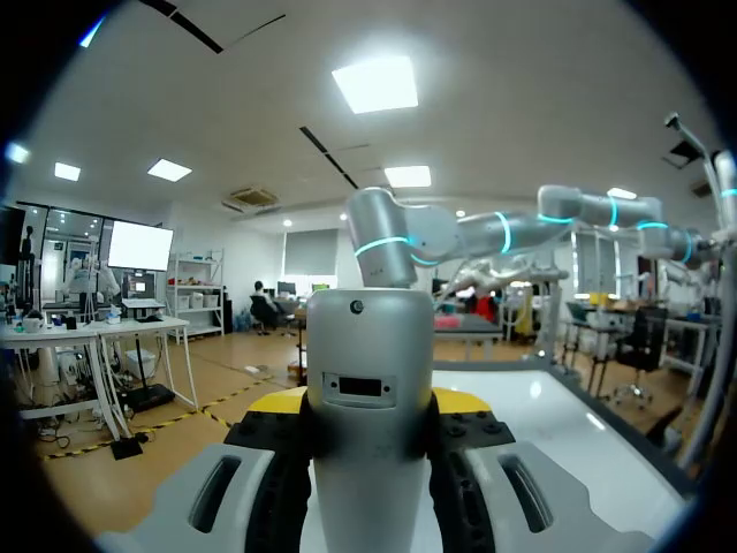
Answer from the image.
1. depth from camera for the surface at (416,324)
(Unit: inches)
3.3 inches
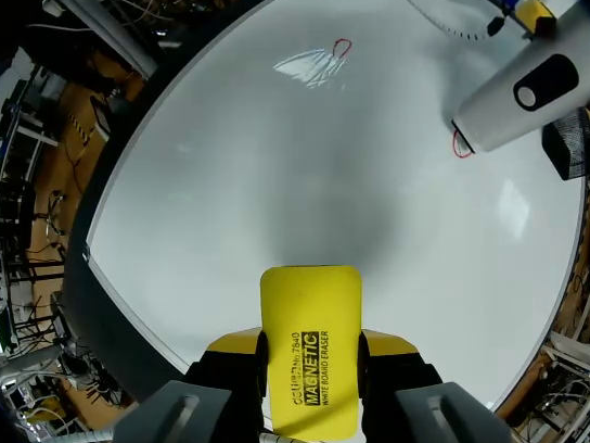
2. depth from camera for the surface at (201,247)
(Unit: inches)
7.5 inches
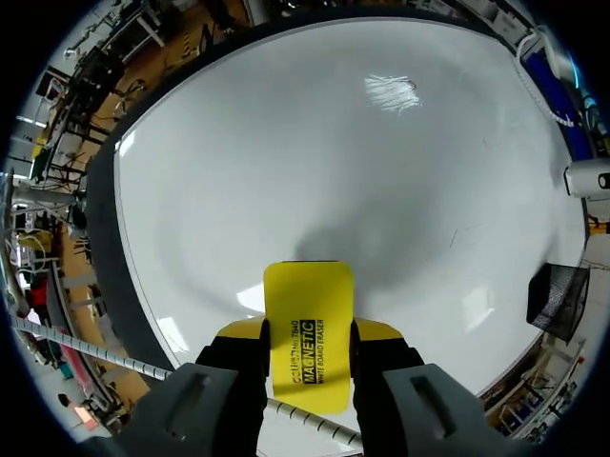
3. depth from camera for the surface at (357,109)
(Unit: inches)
6.1 inches
